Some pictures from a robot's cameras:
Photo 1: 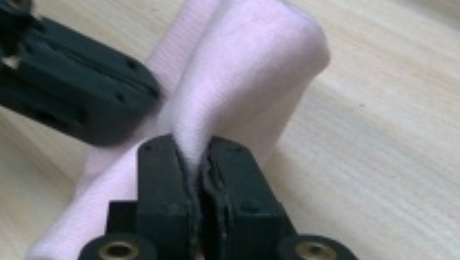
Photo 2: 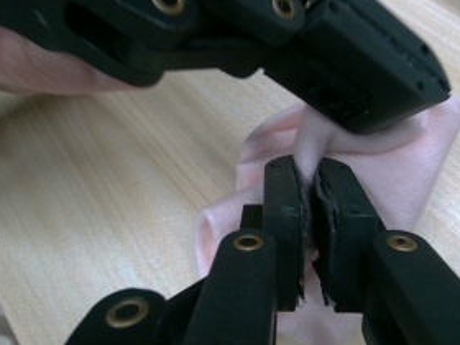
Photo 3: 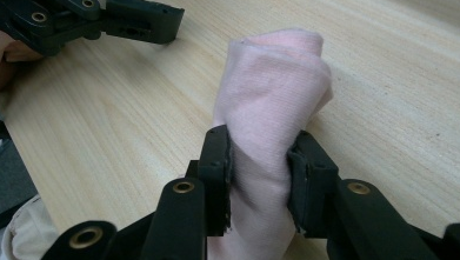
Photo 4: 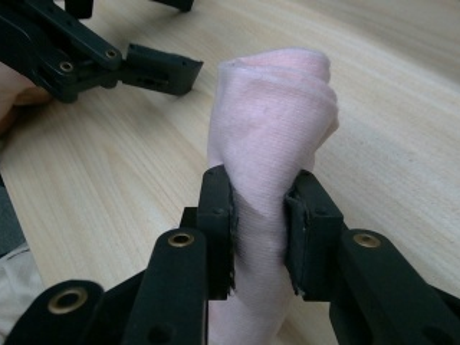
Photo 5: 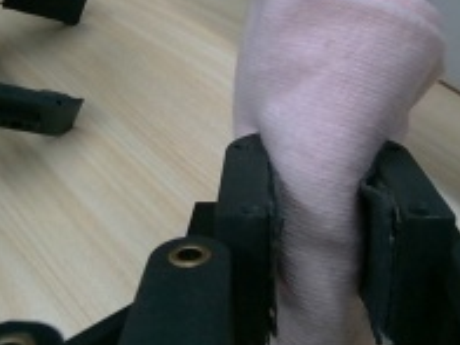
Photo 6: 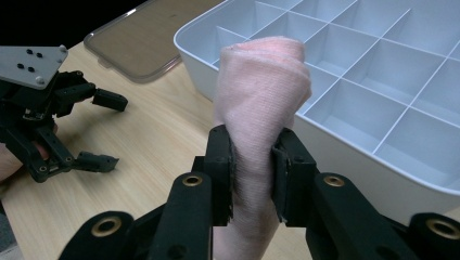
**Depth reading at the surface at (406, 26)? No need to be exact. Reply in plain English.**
The depth of the surface at (406, 26) is 29 centimetres.

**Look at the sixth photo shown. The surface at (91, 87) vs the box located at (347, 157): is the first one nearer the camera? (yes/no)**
No

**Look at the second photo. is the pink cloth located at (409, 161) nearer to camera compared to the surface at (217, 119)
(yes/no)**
Yes

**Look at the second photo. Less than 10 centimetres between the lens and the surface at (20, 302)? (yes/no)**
No

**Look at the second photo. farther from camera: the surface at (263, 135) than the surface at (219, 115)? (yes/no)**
No

